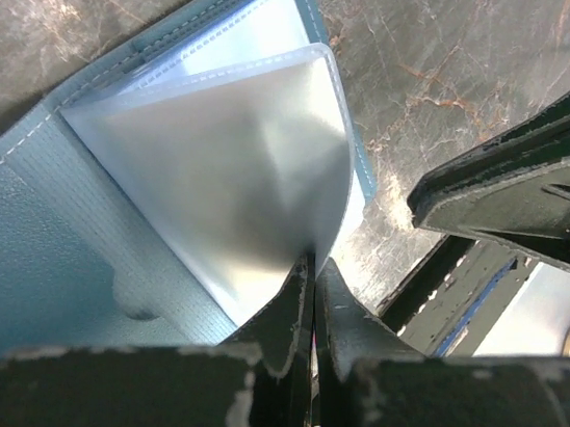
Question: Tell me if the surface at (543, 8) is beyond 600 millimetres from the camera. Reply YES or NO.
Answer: NO

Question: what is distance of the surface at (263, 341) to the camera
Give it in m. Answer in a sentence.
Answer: The depth of the surface at (263, 341) is 0.081 metres.

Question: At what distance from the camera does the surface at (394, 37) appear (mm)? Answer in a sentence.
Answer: Measured from the camera, the surface at (394, 37) is 180 millimetres away.

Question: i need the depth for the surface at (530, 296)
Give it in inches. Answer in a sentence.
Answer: From the lens, the surface at (530, 296) is about 16.6 inches away.

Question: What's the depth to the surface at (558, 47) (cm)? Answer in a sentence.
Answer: From where the picture was taken, the surface at (558, 47) is about 28.9 centimetres away.

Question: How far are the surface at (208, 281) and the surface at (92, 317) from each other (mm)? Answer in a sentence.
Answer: The surface at (208, 281) and the surface at (92, 317) sit about 36 millimetres from each other.

